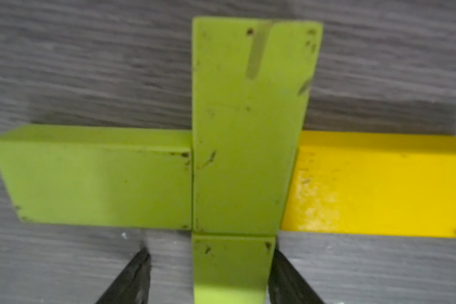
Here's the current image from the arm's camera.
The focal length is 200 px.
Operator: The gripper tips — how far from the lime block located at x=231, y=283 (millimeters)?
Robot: 21 mm
